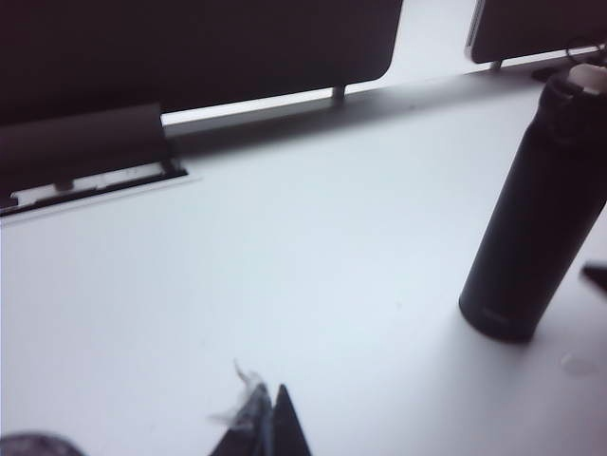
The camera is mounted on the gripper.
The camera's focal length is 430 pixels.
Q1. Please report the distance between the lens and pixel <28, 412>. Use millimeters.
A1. ~288 mm

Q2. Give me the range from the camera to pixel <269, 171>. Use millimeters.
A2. ~550 mm

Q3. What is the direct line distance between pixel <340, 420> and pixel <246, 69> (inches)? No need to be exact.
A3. ~19 in

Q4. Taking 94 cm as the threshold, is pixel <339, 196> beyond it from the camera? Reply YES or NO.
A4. NO

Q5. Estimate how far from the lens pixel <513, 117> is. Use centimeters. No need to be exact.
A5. ~73 cm

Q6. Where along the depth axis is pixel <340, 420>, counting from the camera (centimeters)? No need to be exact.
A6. ~30 cm

